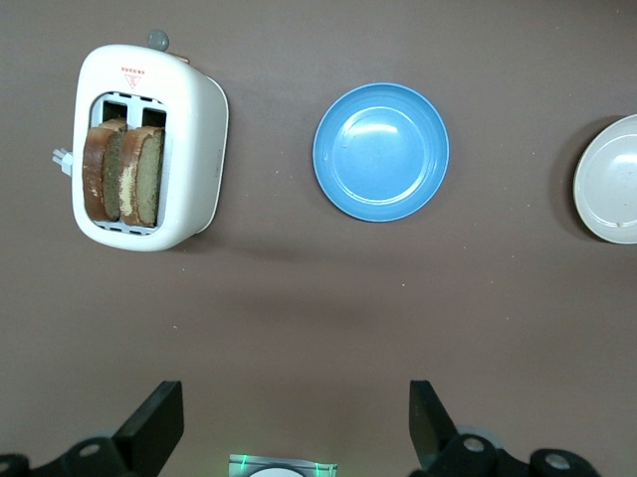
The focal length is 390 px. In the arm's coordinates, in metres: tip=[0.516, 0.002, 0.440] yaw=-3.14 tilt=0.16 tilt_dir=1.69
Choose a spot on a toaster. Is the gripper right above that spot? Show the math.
Toaster: at (142, 84)
Going straight down, the gripper lands at: (309, 213)
Offset right in the picture ~ -0.169 m
Offset up in the picture ~ 0.166 m
Picture right, in the arm's axes = (cos(yaw), sin(yaw)) = (cos(-3.14), sin(-3.14)) = (-1.000, -0.002)
Picture up, in the arm's axes = (-sin(yaw), cos(yaw)) = (0.002, -1.000)
Move = offset right * picture right + offset up * picture up = -0.169 * (-1.000, -0.002) + 0.166 * (0.002, -1.000) = (0.169, -0.166) m
Goal = tip + move = (0.516, 0.002) + (0.169, -0.166) = (0.685, -0.164) m
Distance to move = sqrt(0.169**2 + (-0.166)**2) = 0.237 m
Lined up (within 0.02 m)? 0.237 >= 0.02, so no
